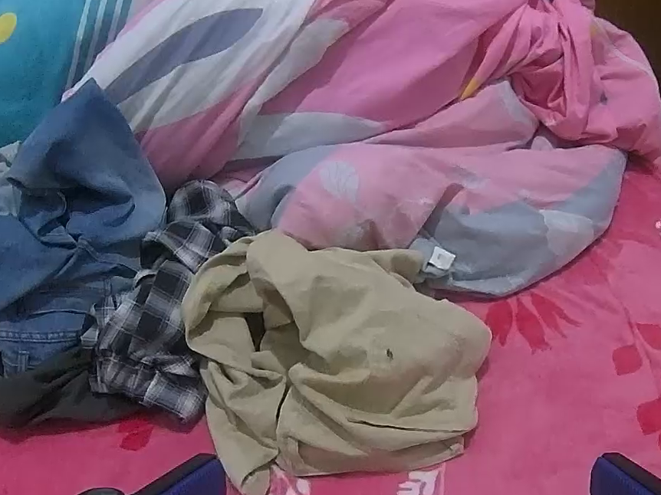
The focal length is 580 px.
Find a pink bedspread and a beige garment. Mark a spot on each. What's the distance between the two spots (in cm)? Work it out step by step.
Pink bedspread: pixel (659, 352), depth ≈ 69.2 cm
Beige garment: pixel (361, 369), depth ≈ 52.8 cm
Offset across the image ≈ 36.7 cm
Depth offset = 69.2 - 52.8 = 16.4 cm
Distance = √(offset across the image² + depth offset²) = √(36.7² + 16.4²) = 40.2 cm
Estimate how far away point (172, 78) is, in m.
0.652
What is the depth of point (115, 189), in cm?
65.4
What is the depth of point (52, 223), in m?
0.596
